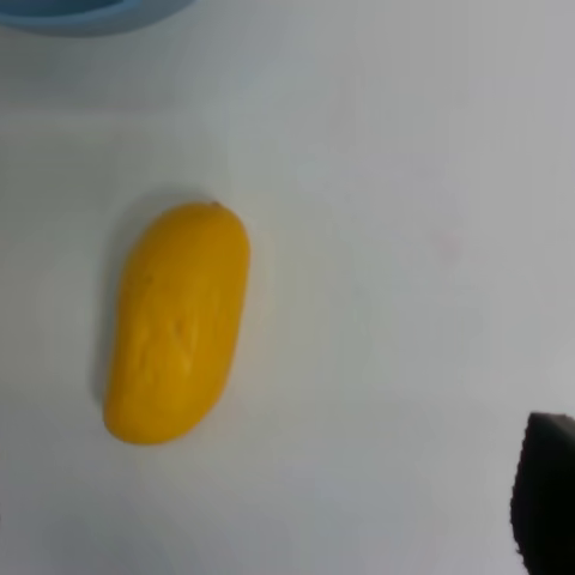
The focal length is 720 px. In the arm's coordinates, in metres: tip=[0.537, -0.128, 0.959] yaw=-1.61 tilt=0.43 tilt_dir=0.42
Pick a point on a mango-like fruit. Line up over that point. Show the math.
Mango-like fruit: pixel (183, 278)
Going straight down, the gripper lands at: (337, 358)
Gap right in the picture ≈ -0.056 m
Gap up in the picture ≈ 0.036 m
Picture right, in the arm's axes = (cos(yaw), sin(yaw)) = (cos(-1.61), sin(-1.61)) = (-0.039, -0.999)
Picture up, in the arm's axes = (-sin(yaw), cos(yaw)) = (0.999, -0.039)
Move = gap right * picture right + gap up * picture up = -0.056 * (-0.039, -0.999) + 0.036 * (0.999, -0.039) = (0.038, 0.055) m
New position = tip + move = (0.537, -0.128) + (0.038, 0.055) = (0.575, -0.073) m
Distance to move = sqrt(0.038^2 + 0.055^2) = 0.067 m
Lined up to begin with (within 0.02 m)? 0.067 >= 0.02, so no
